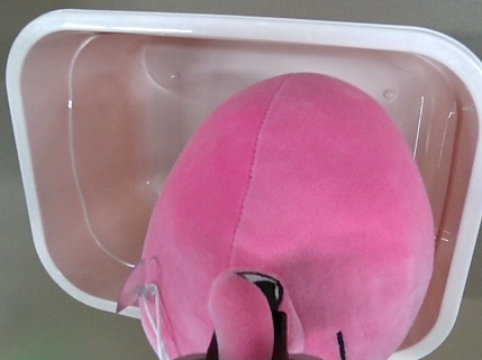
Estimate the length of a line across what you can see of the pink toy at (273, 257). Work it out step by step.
Actual size ≈ 14.4 cm
Edges: (156, 352), (408, 149)
Apparent size = √((408 − 156)² + (352 − 149)²) = 324 px
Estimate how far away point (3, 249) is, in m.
0.566
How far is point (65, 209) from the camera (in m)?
0.363
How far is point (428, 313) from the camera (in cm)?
29.7
